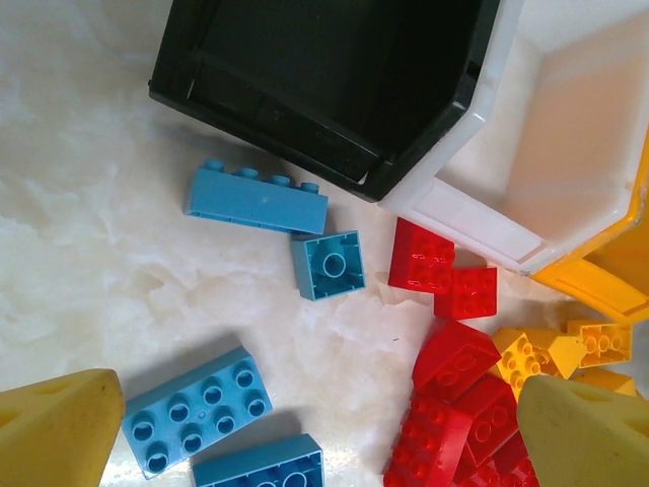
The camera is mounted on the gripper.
the light blue lego at (x=178, y=418) camera distance ... 7 inches
fingers closest to the white bin at (x=544, y=178) or the square blue brick at (x=328, y=261) ... the square blue brick
left or right from the fingertips to the long blue brick at (x=237, y=198) ... left
jaw tips to the long blue brick at (x=237, y=198) forward along the approach axis ... 4 inches
in-plane offset from the tool axis to the light blue lego at (x=178, y=418) ... left by 3 inches, down by 3 inches
